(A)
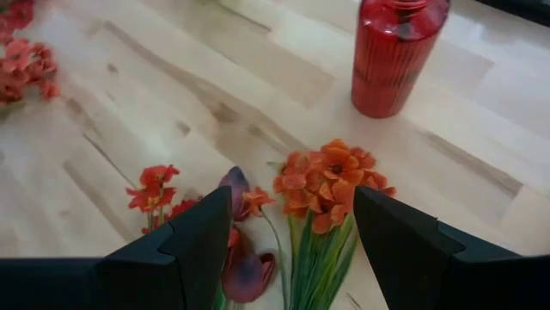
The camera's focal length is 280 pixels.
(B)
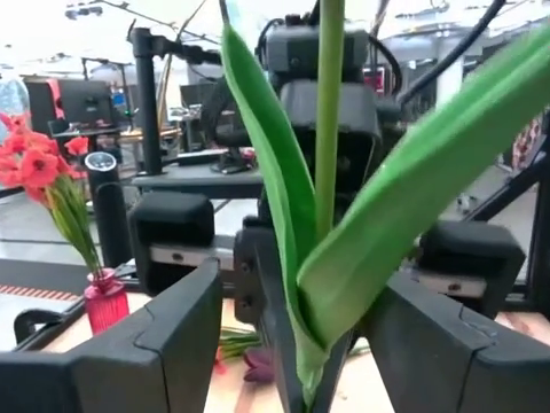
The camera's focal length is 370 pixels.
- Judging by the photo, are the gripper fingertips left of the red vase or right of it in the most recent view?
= right
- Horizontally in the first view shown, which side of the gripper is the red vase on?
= right
